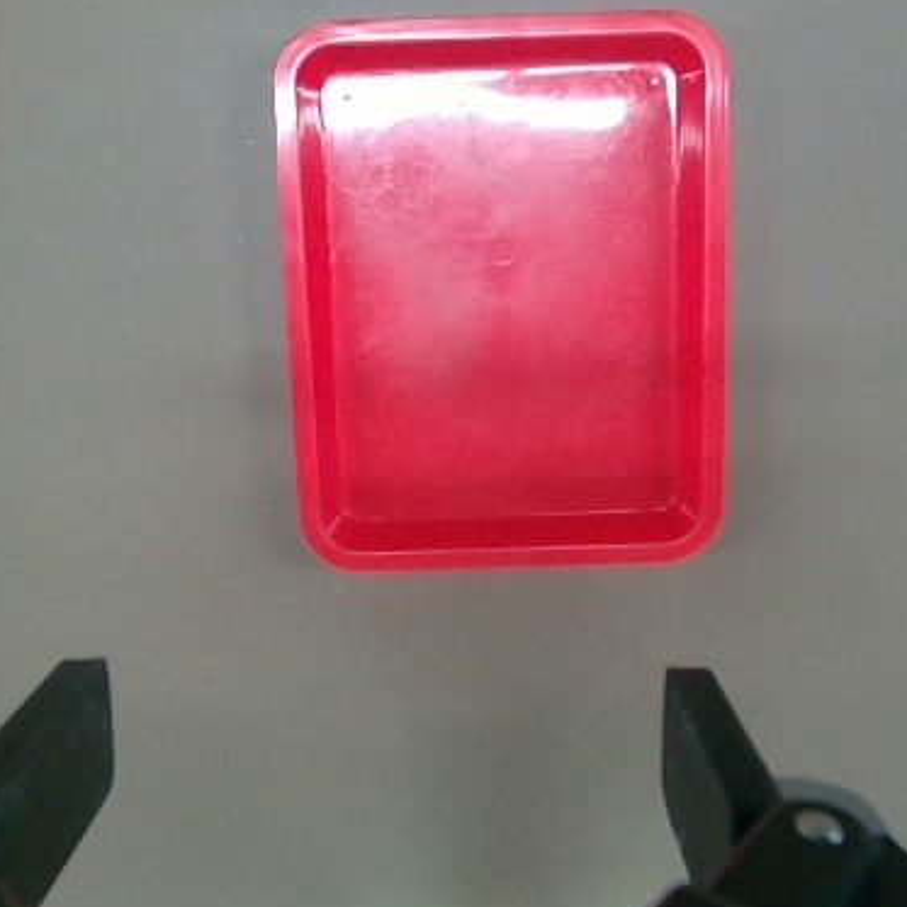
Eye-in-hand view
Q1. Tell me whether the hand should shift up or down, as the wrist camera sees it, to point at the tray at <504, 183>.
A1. Go up to aim at the tray at <504, 183>.

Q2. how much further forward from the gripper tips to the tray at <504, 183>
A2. Approx. 43.2 centimetres.

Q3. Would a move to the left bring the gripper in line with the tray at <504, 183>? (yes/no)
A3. No

